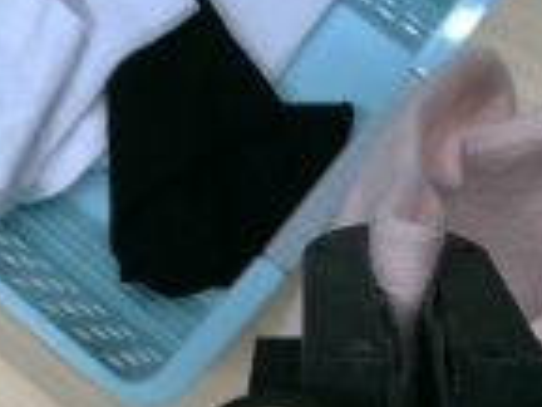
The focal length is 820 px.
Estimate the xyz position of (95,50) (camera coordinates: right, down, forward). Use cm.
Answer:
(-7.2, -6.3, 34.8)

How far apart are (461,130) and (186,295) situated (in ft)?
0.735

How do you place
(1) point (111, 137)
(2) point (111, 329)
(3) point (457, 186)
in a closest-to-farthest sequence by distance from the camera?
(3) point (457, 186) < (2) point (111, 329) < (1) point (111, 137)

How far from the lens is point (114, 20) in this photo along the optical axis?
0.350 metres

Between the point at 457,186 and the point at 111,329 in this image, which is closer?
the point at 457,186

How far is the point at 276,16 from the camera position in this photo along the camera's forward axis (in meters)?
0.363

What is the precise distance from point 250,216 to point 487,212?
0.659 ft

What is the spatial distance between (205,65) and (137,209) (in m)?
0.067

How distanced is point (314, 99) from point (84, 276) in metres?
0.125

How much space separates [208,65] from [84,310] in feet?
0.372

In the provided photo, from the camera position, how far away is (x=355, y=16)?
365 millimetres

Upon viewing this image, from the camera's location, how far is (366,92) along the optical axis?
35.8 centimetres

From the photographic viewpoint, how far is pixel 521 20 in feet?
1.172

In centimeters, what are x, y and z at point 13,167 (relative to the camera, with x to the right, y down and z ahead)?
(-10.4, -1.4, 33.9)

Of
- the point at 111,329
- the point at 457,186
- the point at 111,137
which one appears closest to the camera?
the point at 457,186

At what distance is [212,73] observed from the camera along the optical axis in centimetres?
34.8

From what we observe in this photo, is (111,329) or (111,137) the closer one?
(111,329)

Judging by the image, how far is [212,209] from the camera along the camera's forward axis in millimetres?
338

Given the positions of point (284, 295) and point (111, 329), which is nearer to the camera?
point (111, 329)

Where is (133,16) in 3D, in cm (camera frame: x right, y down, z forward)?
(-5.7, -7.7, 34.9)

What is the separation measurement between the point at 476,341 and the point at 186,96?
0.278 metres

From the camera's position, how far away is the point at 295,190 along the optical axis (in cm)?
34.2

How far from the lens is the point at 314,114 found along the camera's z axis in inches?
13.71
